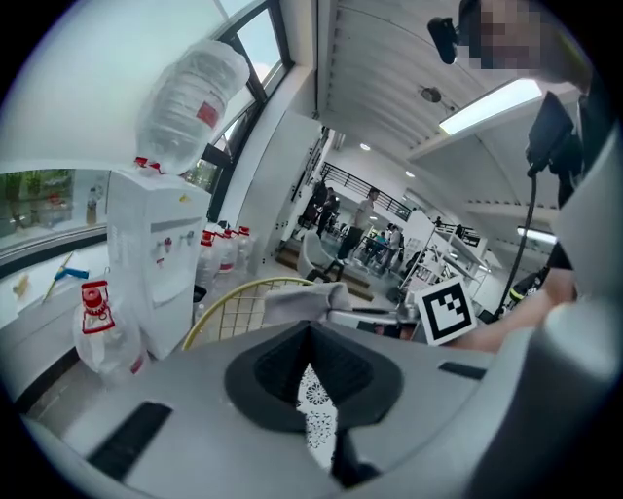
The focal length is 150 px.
Judge whether point (386,298) lies more than 5 m away from the camera.
No.

Estimate the real-world distance between point (194,265) and point (218,268). Reply in plain English.
Looks like 0.48 m.

Check: point (367,125) nearer than 4.5 m to camera?
Yes.

